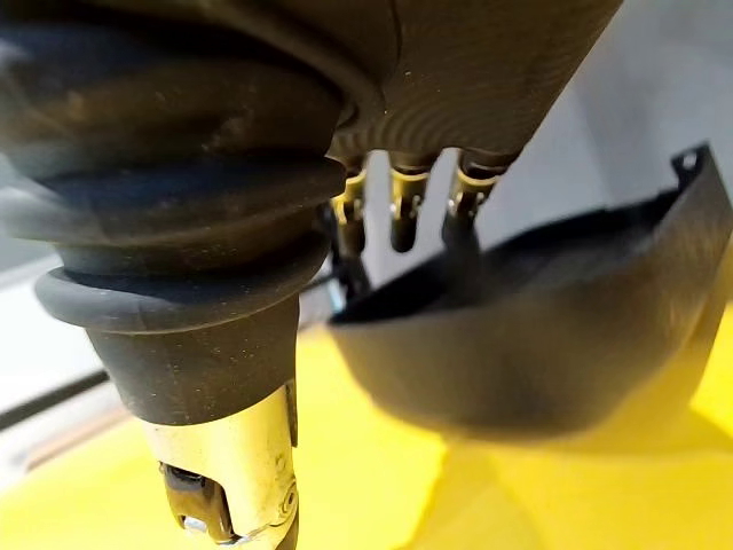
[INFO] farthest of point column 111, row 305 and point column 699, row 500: point column 699, row 500
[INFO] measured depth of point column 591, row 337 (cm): 12.1
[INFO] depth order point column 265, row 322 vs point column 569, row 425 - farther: point column 569, row 425
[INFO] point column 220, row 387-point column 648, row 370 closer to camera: point column 220, row 387
